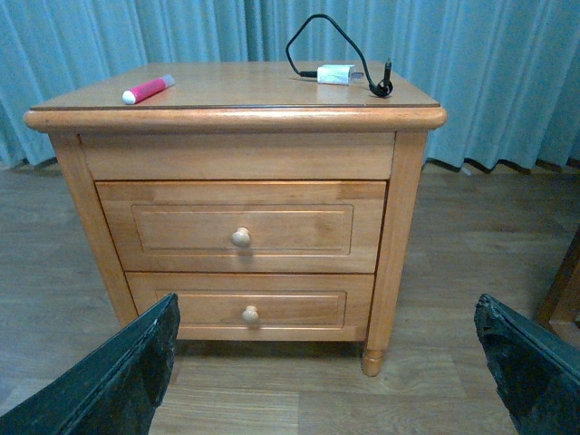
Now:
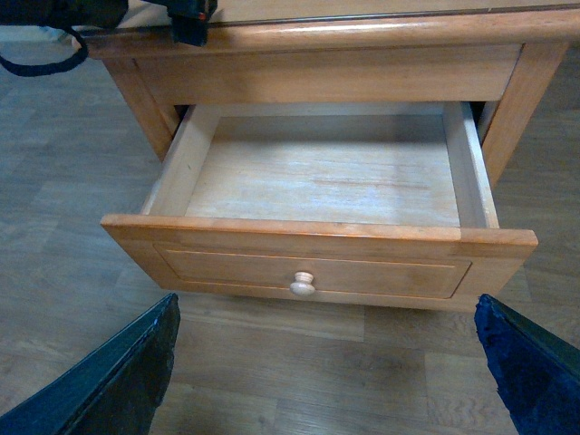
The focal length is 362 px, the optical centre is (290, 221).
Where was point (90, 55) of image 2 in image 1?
[37, 128]
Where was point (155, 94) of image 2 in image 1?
[93, 169]
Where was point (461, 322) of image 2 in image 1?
[401, 424]
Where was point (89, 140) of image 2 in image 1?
[16, 254]
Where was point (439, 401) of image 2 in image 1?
out of view
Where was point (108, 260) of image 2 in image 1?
[1, 377]
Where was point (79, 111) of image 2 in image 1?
[13, 227]
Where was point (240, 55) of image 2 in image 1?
[174, 135]
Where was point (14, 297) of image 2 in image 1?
out of view
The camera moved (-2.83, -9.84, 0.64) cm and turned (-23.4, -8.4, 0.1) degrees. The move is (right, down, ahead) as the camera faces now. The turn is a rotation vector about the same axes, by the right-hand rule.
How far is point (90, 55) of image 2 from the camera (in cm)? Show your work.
Same point in image 1: (37, 128)
Lens distortion: small
Corrected for the turn = (37, 128) rotated by (23.4, 8.4, -0.1) degrees = (67, -39)
Shift in y = -39 - 55 = -94 px
Pixels from centre = -39 - 221 = -260 px
Depth = (focal length * move down - pixels from centre * move ahead) / shift = (362 * (-9.84) - (-260) * 0.64) / (-94) = (-3562.08 - (-166.4)) / (-94) = -3395.68 / (-94) = 36.1 cm
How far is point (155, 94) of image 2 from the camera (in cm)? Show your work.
Same point in image 1: (93, 169)
Lens distortion: small
Corrected for the turn = (93, 169) rotated by (23.4, 8.4, -0.1) degrees = (133, 9)
Shift in y = 9 - 94 = -85 px
Pixels from centre = 9 - 221 = -212 px
Depth = (focal length * move down - pixels from centre * move ahead) / shift = (362 * (-9.84) - (-212) * 0.64) / (-85) = (-3562.08 - (-135.68)) / (-85) = -3426.4 / (-85) = 40.3 cm
